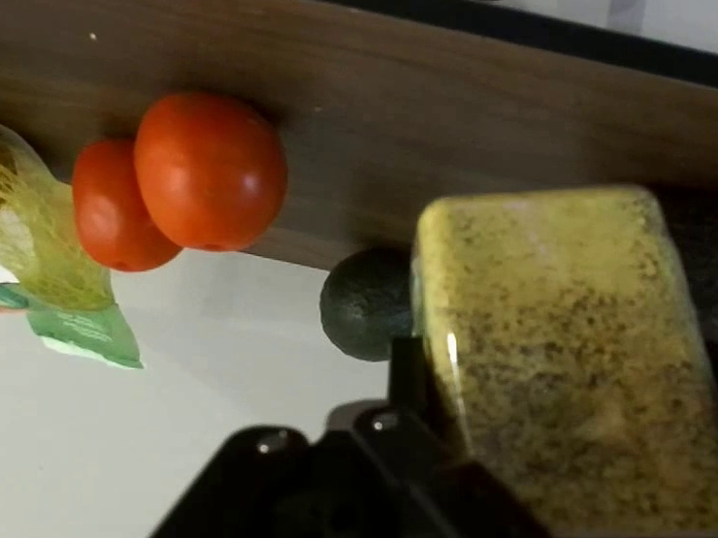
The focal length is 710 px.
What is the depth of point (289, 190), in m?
0.361
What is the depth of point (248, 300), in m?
0.600
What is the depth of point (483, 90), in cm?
23.5
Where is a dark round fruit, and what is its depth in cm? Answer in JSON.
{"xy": [367, 294], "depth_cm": 40.0}
